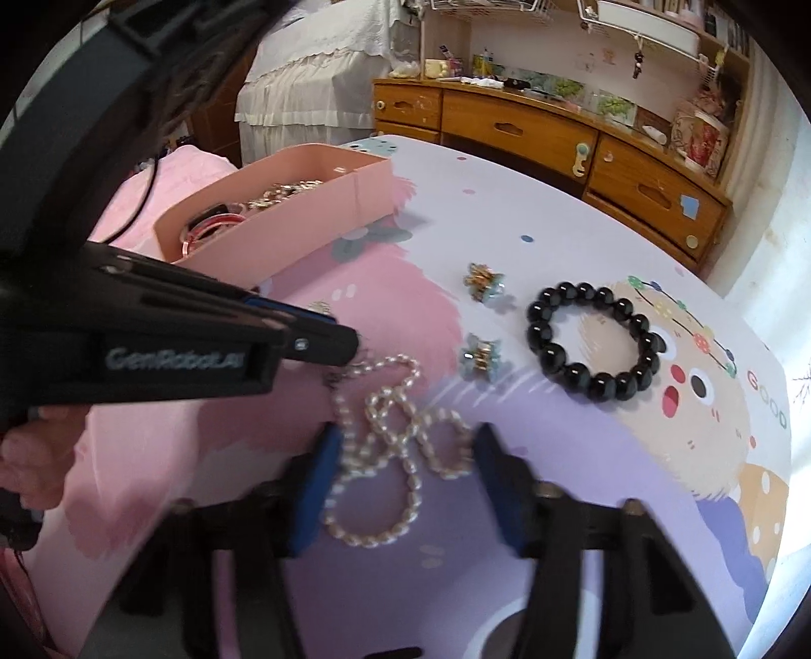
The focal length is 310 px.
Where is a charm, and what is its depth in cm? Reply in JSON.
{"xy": [480, 355], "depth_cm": 14.3}
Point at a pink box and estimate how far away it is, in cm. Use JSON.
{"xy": [353, 197], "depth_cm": 20.5}
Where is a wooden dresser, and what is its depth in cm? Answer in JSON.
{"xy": [623, 172], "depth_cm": 49.0}
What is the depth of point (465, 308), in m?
0.175
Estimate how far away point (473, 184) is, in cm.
28.7
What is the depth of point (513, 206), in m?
0.258
